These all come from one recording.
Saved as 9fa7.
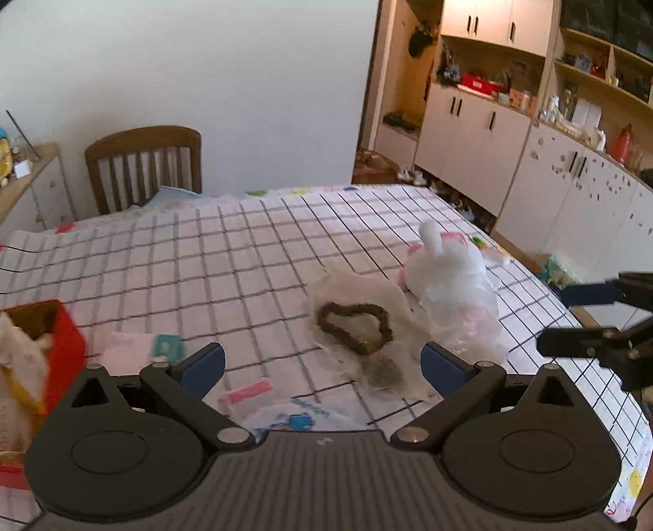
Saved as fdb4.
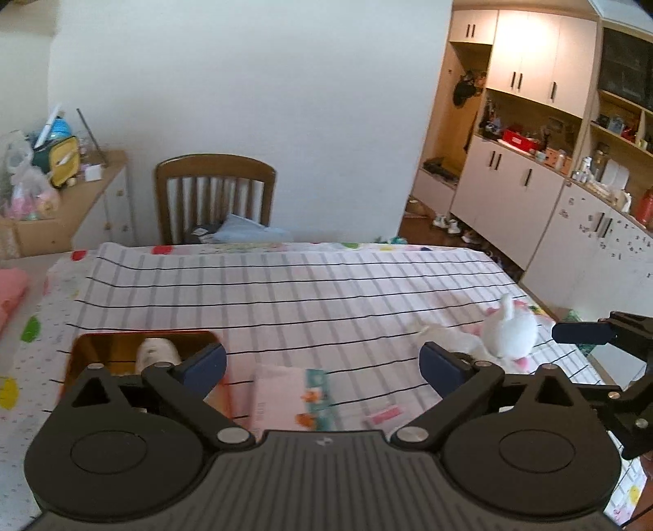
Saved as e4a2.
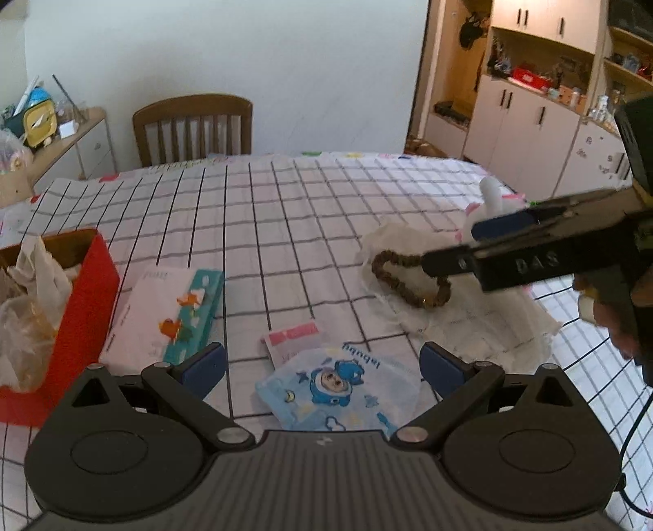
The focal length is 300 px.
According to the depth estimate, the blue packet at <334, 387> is 20.4 cm from the camera.
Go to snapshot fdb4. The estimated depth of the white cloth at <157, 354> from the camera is 24.4 cm.
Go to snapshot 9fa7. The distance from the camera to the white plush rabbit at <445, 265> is 32.3 cm.
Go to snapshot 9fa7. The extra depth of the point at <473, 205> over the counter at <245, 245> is 178.3 cm.
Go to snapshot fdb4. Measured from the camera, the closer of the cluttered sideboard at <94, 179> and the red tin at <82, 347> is the red tin.
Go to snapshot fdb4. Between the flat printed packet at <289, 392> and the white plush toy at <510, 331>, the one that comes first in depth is the flat printed packet.
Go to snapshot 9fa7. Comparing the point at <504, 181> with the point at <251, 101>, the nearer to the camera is the point at <251, 101>.
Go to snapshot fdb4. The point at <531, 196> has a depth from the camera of 185.4 cm.
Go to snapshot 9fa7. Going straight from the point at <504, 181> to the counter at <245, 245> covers 206.3 cm.
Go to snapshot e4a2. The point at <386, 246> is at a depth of 31.1 cm.
